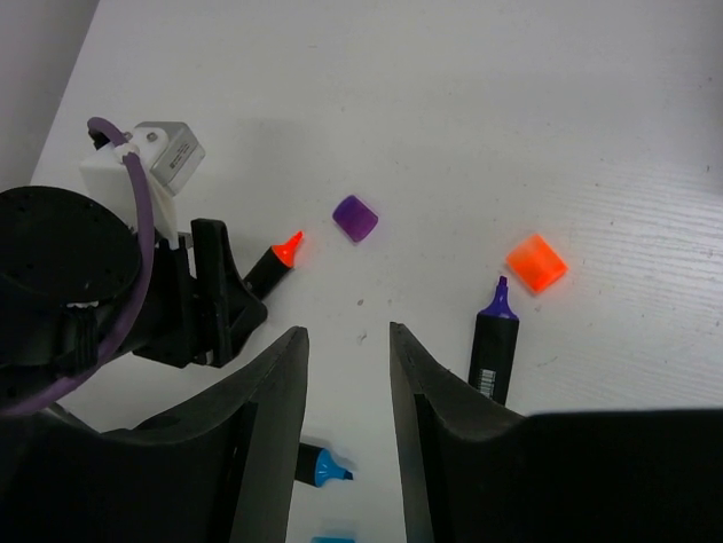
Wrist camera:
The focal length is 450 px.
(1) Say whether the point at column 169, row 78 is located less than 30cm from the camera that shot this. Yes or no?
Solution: no
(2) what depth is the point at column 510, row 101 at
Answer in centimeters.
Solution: 33.2cm
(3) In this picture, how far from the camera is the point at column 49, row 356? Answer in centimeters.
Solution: 19.3cm
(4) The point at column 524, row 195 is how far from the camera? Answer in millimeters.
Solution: 314mm
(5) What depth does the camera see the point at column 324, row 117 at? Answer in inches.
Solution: 15.9in
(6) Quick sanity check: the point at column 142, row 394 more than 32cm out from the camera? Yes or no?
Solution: yes
